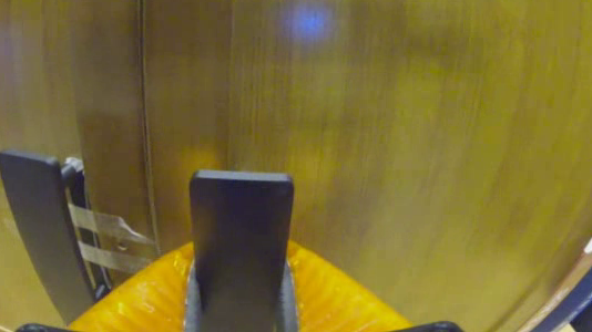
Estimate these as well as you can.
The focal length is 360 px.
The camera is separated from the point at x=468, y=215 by 16.5 centimetres.
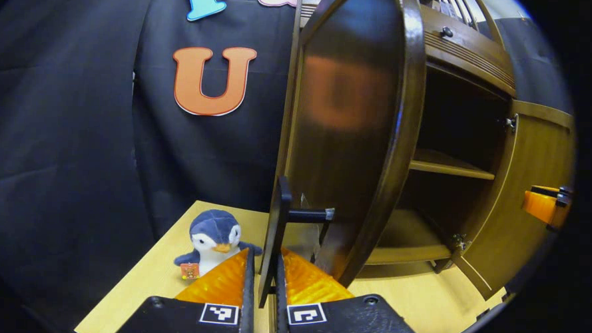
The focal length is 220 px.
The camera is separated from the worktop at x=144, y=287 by 29.8 centimetres.
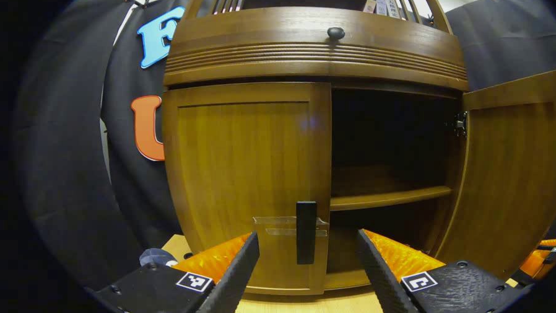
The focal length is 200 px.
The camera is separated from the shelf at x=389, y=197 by 30.8 centimetres.
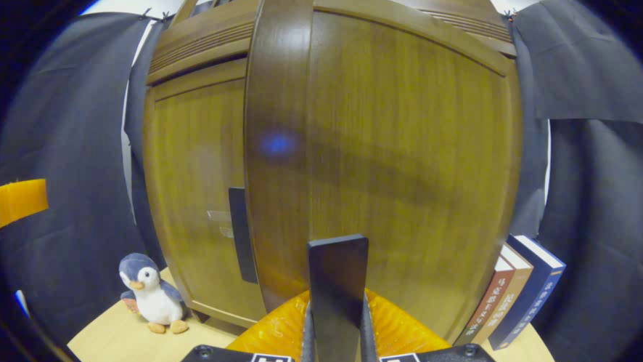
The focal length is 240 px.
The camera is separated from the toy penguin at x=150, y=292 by 37.1 centimetres.
